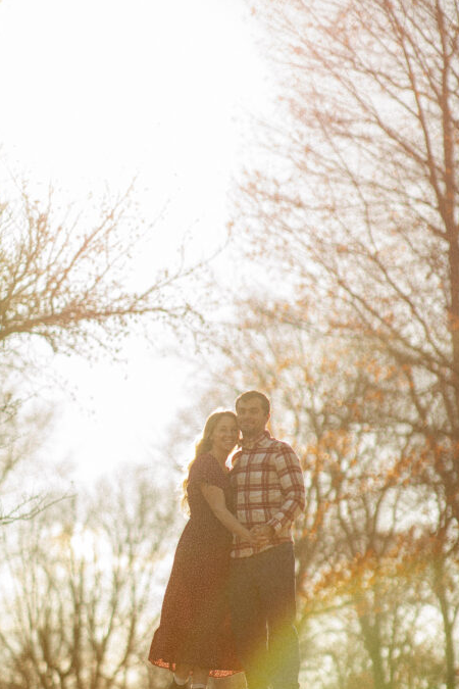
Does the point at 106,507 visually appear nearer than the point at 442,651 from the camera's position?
No

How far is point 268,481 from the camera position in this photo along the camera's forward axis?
25.1 ft

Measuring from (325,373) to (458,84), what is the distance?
10.3 metres

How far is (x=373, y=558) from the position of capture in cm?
1895

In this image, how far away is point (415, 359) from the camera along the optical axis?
13.4m

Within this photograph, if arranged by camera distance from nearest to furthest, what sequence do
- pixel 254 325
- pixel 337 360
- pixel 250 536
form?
1. pixel 250 536
2. pixel 254 325
3. pixel 337 360

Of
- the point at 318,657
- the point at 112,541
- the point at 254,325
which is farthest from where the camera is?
the point at 112,541

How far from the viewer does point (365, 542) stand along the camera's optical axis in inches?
1021

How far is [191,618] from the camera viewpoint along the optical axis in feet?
25.9

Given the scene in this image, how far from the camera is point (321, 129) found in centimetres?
1434

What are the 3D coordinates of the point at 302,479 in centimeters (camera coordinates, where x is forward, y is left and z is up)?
(756, -54, -99)

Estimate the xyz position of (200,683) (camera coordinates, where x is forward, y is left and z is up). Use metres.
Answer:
(7.89, 0.23, -2.62)

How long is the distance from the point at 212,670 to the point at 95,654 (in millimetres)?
31458

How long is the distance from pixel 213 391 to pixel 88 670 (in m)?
16.1

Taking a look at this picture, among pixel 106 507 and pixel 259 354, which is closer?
pixel 259 354

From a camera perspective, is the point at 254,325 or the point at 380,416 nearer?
the point at 380,416

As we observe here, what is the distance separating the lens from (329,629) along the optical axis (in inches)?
1122

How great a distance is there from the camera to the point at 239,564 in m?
7.69

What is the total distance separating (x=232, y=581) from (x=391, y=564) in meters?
10.6

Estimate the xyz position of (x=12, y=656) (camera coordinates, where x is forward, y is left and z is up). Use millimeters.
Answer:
(36945, 7845, -11285)

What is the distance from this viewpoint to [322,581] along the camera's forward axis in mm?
20753

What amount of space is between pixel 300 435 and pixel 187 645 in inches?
710

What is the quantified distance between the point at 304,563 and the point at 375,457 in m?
5.36
